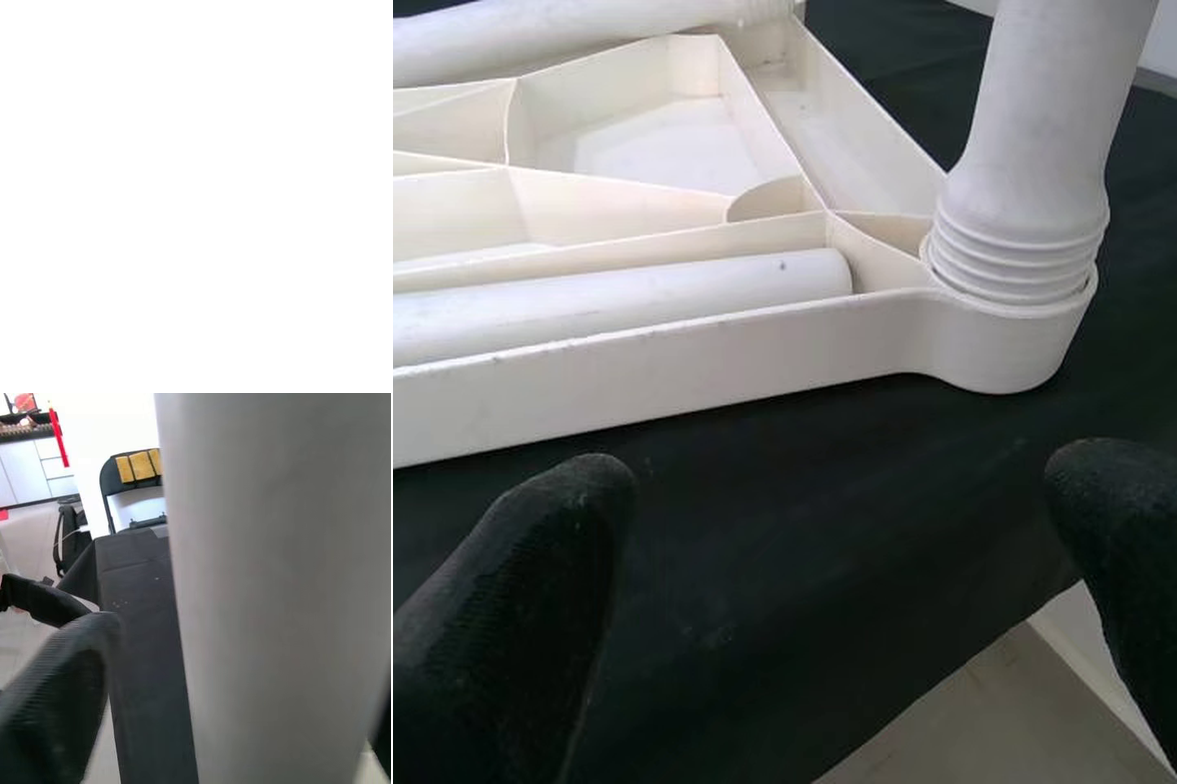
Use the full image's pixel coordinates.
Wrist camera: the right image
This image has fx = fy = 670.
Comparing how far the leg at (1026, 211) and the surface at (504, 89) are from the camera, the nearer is the leg at (1026, 211).
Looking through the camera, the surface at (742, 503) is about 0.184 meters away.
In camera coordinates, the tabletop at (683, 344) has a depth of 0.174 meters.
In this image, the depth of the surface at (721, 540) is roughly 0.177 meters.
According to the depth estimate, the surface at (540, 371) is 0.168 meters from the camera.
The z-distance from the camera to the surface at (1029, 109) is 0.155 meters.
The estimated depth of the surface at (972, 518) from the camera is 0.185 meters.
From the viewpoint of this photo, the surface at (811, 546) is 0.177 meters away.
